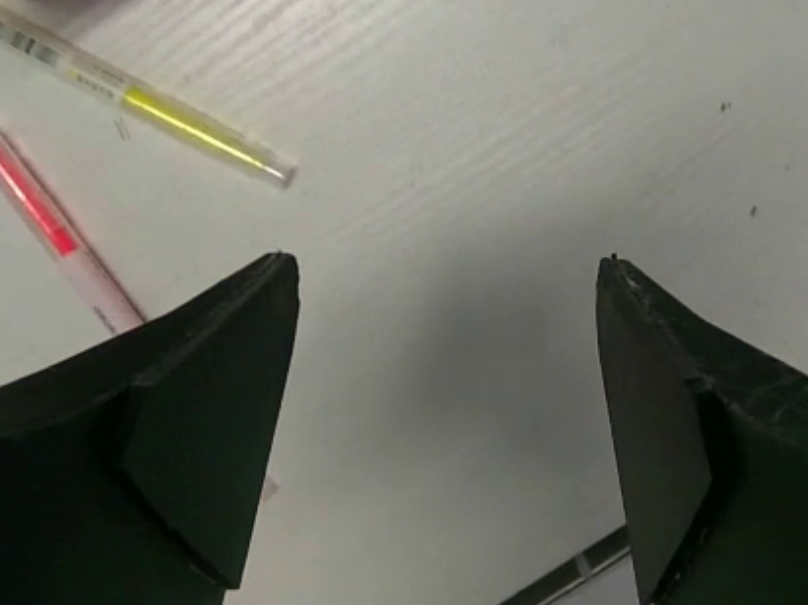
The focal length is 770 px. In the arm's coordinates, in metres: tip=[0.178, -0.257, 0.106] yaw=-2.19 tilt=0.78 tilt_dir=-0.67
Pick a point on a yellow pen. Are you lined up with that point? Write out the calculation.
Yellow pen: at (132, 93)
Where the gripper would land if lowered vertically: (438, 209)
Error right in the picture ≈ -0.094 m
Error up in the picture ≈ 0.036 m
Picture right, in the arm's axes = (cos(yaw), sin(yaw)) = (cos(-2.19), sin(-2.19)) = (-0.580, -0.814)
Picture up, in the arm's axes = (-sin(yaw), cos(yaw)) = (0.814, -0.580)
Move = error right × picture right + error up × picture up = -0.094 × (-0.580, -0.814) + 0.036 × (0.814, -0.580) = (0.084, 0.056) m
Goal = tip + move = (0.178, -0.257) + (0.084, 0.056) = (0.262, -0.201) m
Length of the move = √(0.084² + 0.056²) = 0.101 m
Lined up (within 0.02 m)? 0.101 ≥ 0.02, so no
